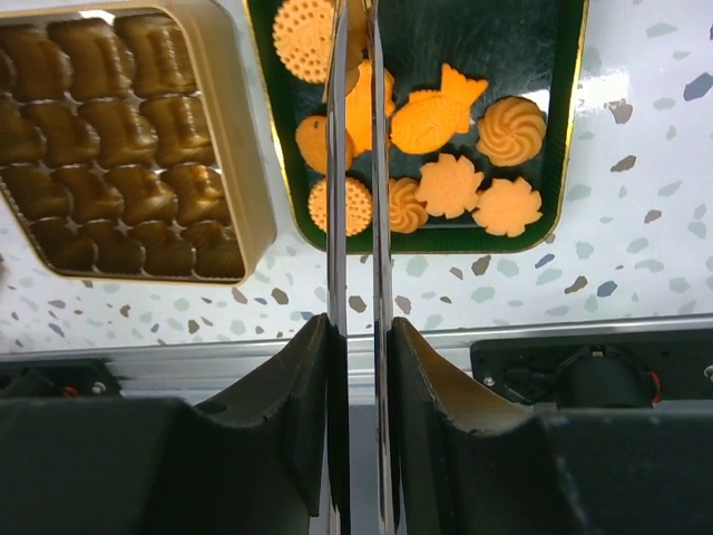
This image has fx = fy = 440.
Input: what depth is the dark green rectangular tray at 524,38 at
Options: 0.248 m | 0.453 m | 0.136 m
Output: 0.248 m
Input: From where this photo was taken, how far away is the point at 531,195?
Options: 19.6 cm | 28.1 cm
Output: 28.1 cm
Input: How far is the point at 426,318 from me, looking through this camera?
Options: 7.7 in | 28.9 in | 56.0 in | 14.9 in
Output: 14.9 in
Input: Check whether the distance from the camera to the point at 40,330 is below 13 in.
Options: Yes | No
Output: No
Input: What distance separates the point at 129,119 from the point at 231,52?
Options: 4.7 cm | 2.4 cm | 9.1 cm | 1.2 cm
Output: 9.1 cm
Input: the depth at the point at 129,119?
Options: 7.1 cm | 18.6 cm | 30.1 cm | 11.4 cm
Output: 30.1 cm
